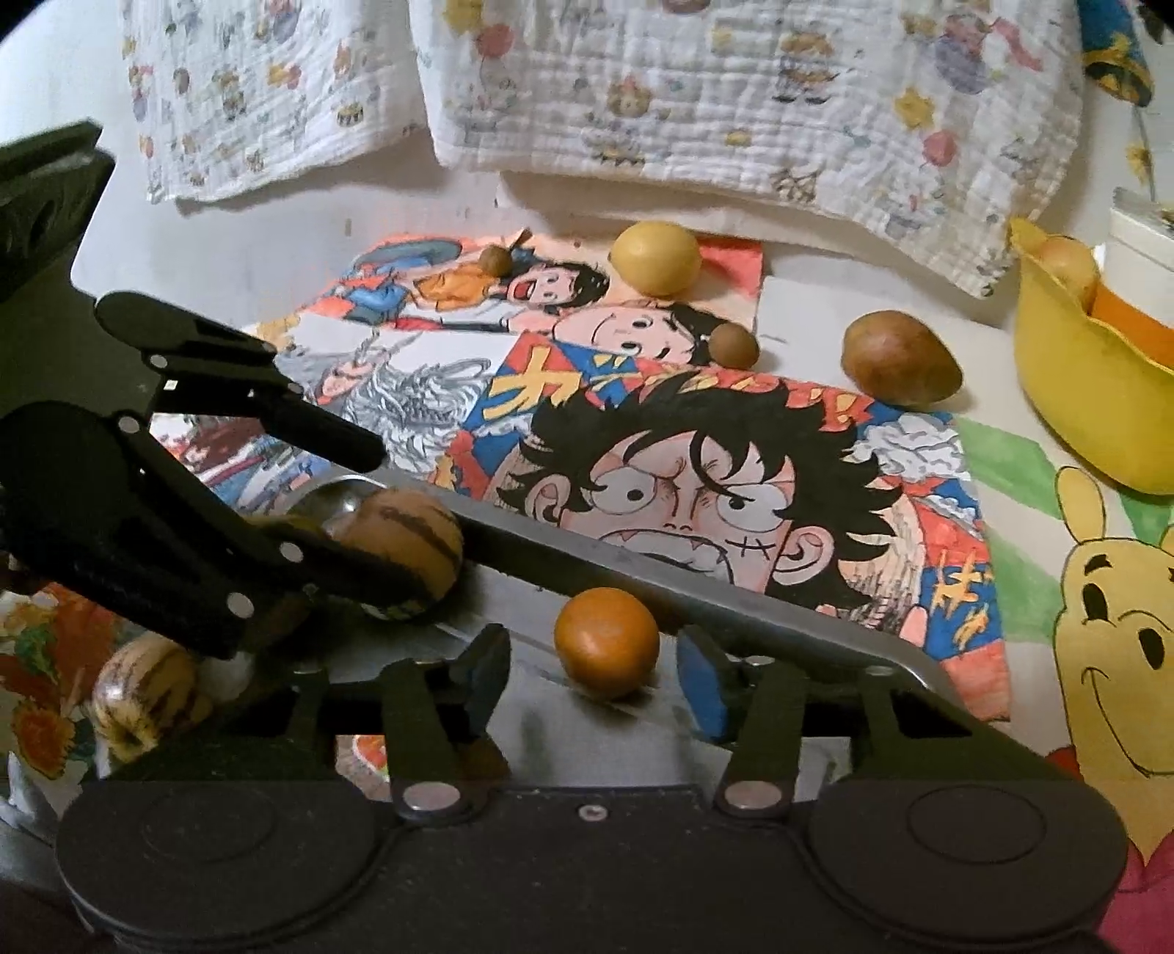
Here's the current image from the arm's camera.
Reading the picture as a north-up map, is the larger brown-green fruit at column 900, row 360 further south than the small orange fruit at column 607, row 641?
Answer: No.
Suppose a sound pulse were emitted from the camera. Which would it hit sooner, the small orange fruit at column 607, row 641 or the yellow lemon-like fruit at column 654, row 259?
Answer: The small orange fruit.
